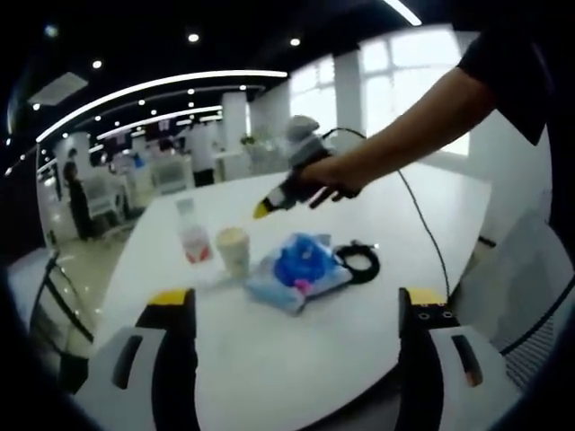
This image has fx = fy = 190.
Question: I'd like the distance from the camera to the surface at column 374, row 361.
A: 103.8 cm B: 32.0 cm C: 17.8 cm D: 57.7 cm
Answer: C

Question: The surface at column 281, row 373 vs the surface at column 312, row 125, which is nearer the lens?
A: the surface at column 281, row 373 B: the surface at column 312, row 125
Answer: A

Question: Compare the depth of the surface at column 344, row 355 and the surface at column 313, row 65. Which is farther?
A: the surface at column 344, row 355 B: the surface at column 313, row 65
Answer: B

Question: Quick one: depth of the surface at column 243, row 130?
A: 538.9 cm B: 112.8 cm C: 51.6 cm D: 246.6 cm
Answer: A

Question: What distance is the surface at column 381, row 137 from the camera at?
A: 34.1 cm B: 51.7 cm C: 14.8 cm D: 22.4 cm
Answer: D

Question: Now find how far the surface at column 281, row 373 is from the surface at column 243, row 130.
A: 608.2 cm B: 928.9 cm
Answer: A

Question: How far does the surface at column 374, row 361 sit from the surface at column 381, row 137?
A: 171.5 cm B: 53.8 cm C: 96.0 cm D: 30.1 cm
Answer: D

